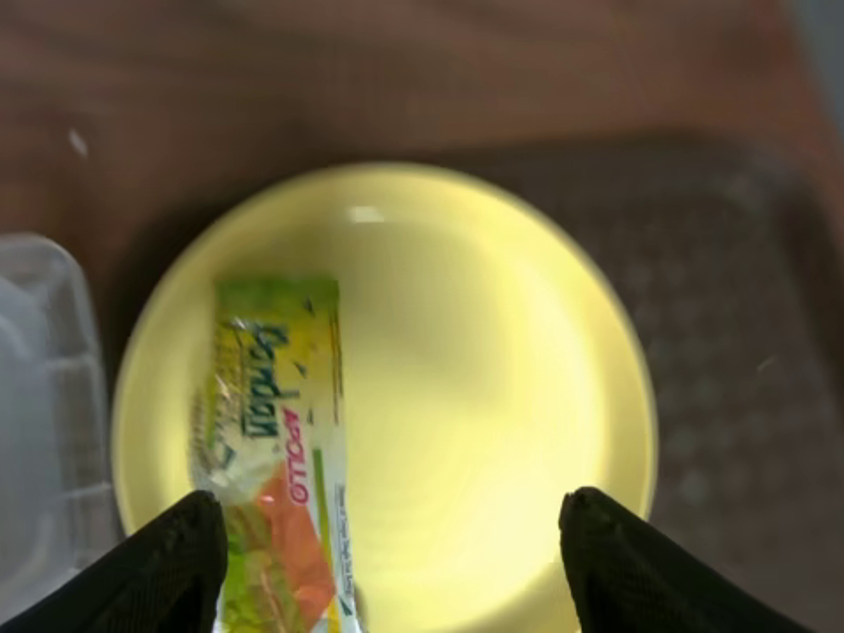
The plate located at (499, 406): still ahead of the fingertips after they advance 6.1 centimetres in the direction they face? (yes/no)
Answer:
yes
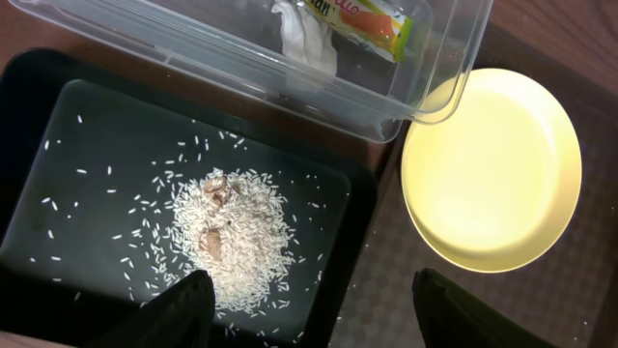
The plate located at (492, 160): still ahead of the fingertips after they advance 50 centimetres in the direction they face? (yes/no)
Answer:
no
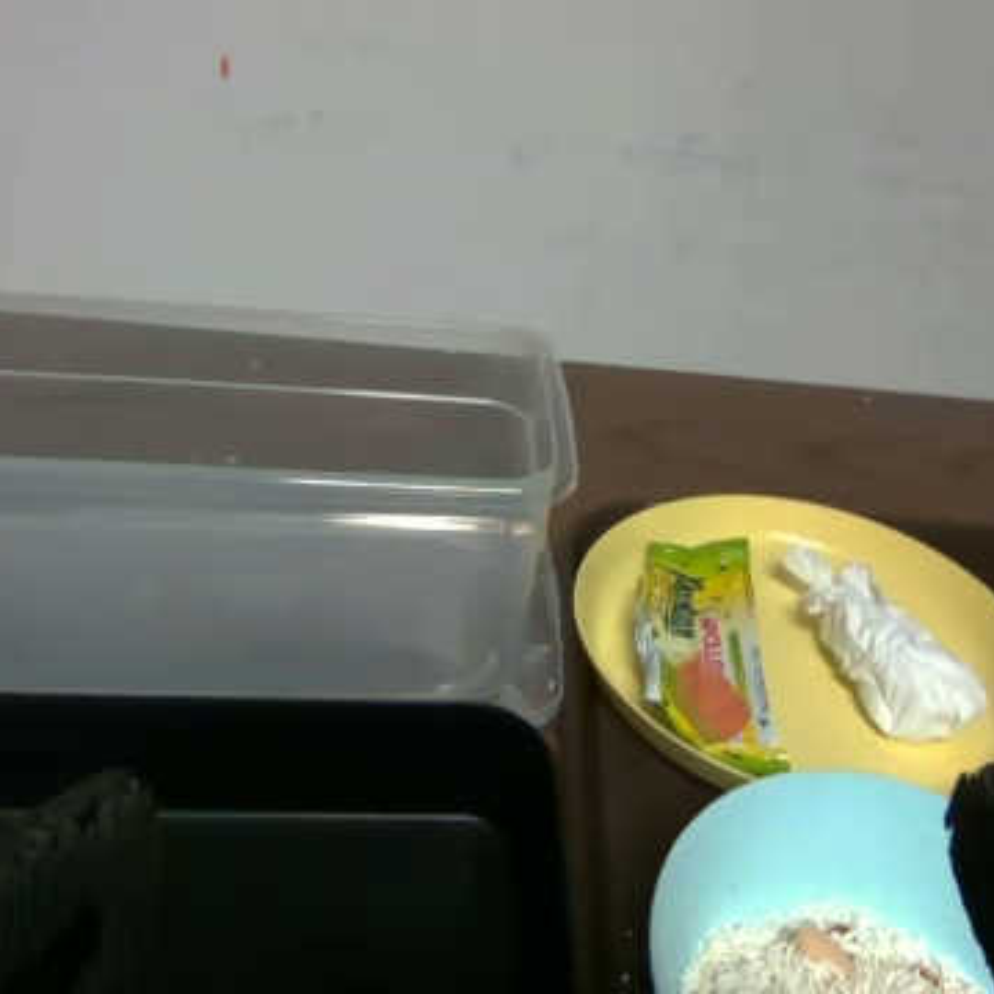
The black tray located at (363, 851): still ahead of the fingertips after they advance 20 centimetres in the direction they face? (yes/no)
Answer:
no
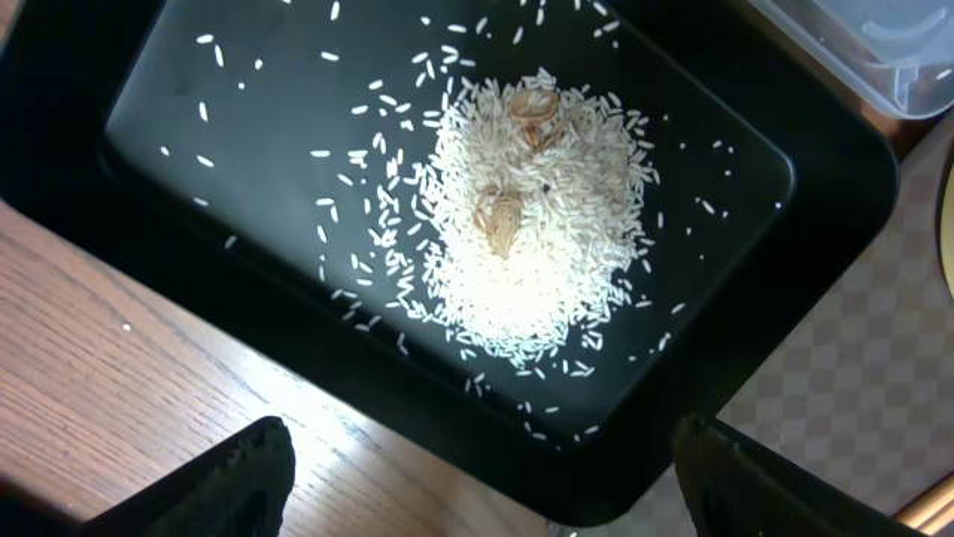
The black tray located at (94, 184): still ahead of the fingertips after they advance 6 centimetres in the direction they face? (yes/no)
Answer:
yes
